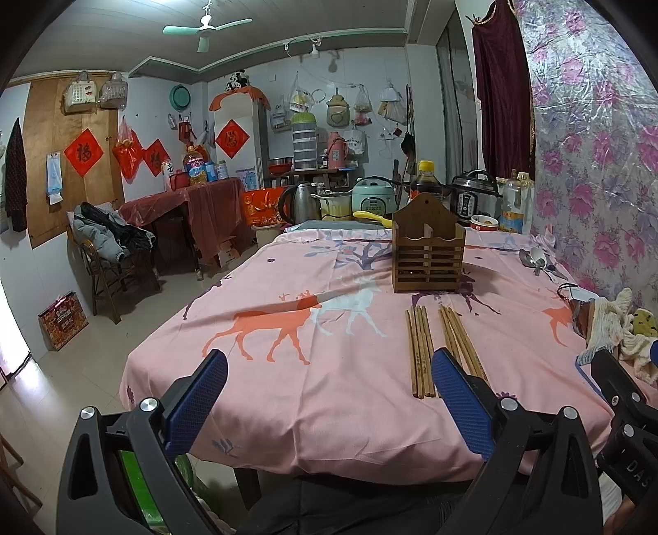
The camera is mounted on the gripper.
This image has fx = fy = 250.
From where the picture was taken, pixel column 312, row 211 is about 1231 mm away.
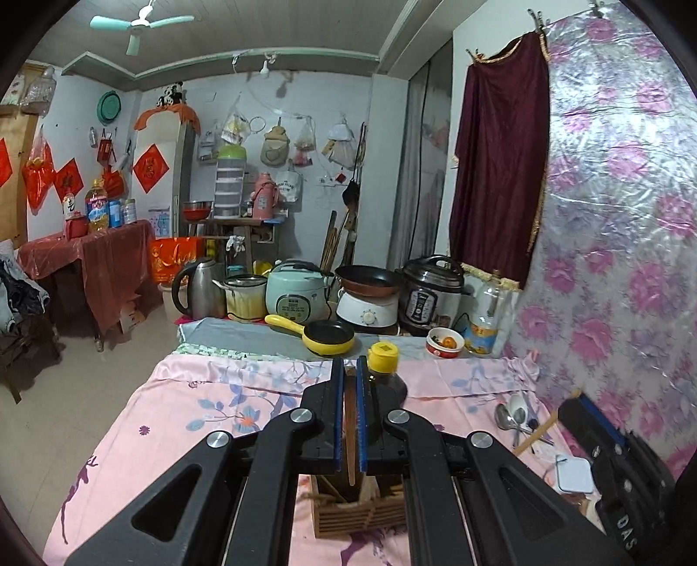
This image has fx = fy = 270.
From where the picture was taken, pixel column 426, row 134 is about 2013 mm away.
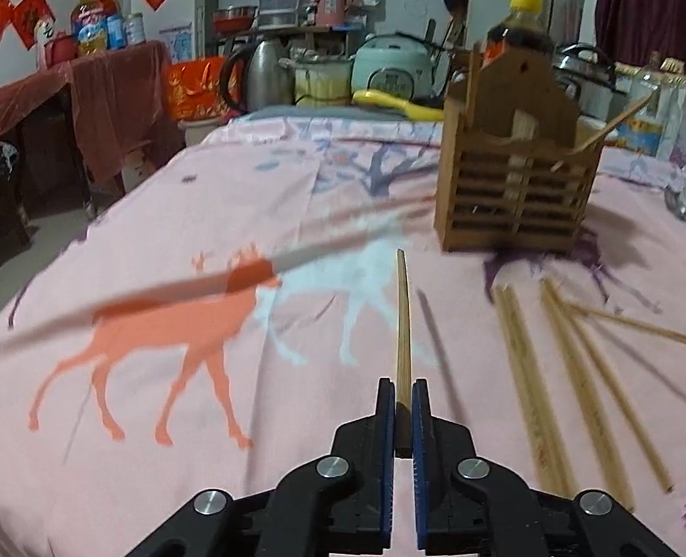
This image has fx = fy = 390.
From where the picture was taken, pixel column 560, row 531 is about 50 mm away.
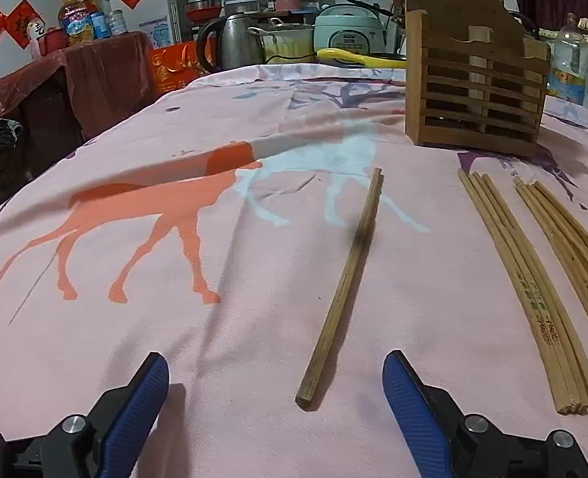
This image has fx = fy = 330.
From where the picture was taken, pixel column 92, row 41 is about 1294 mm away.
